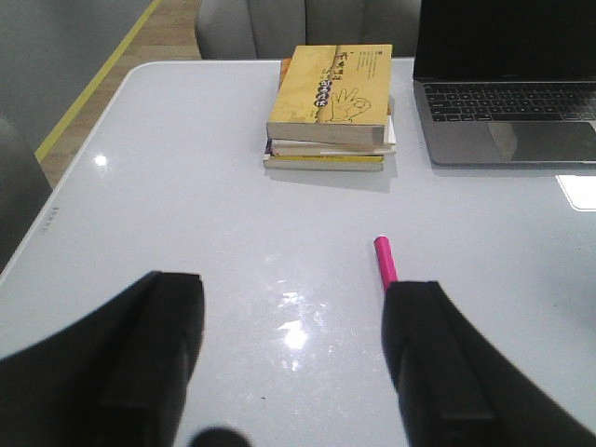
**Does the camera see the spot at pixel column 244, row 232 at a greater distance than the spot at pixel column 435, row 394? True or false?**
true

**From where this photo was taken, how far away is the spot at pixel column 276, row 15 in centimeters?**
101.3cm

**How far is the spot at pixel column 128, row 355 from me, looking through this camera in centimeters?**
8.3cm

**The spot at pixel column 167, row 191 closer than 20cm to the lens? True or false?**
false

